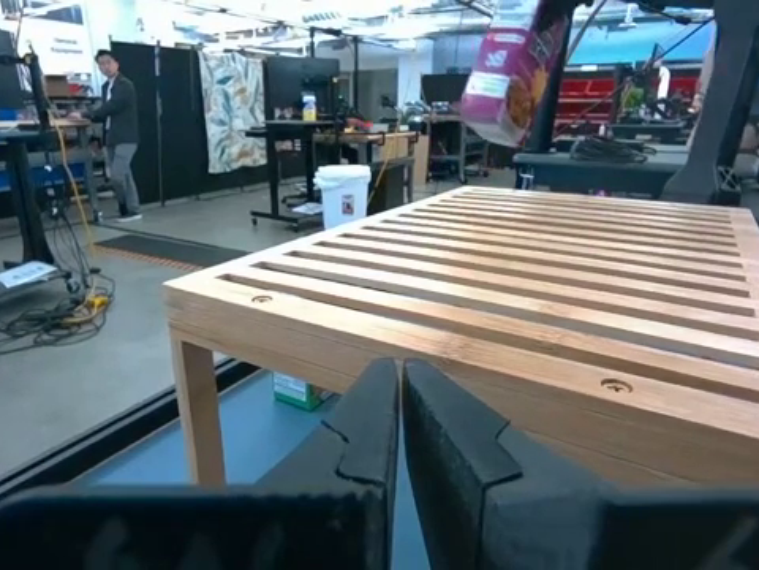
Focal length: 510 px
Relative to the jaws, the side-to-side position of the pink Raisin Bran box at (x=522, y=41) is 5.2 in right.
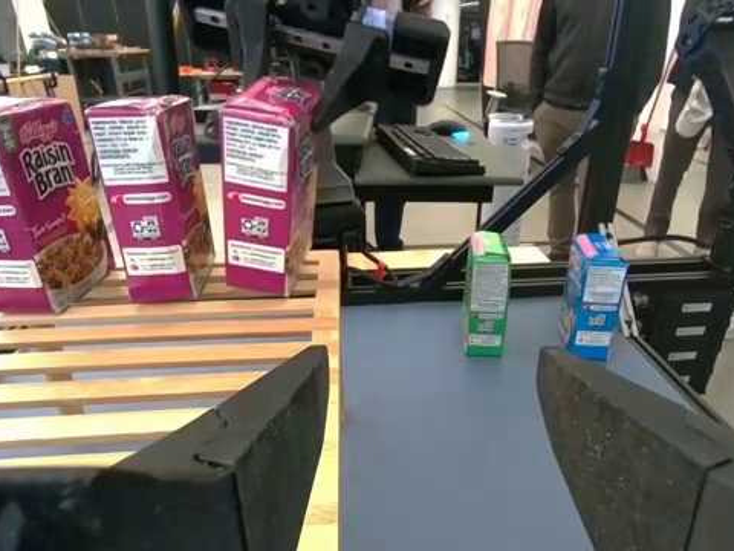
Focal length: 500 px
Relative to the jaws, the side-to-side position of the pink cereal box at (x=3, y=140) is 8.7 in left.
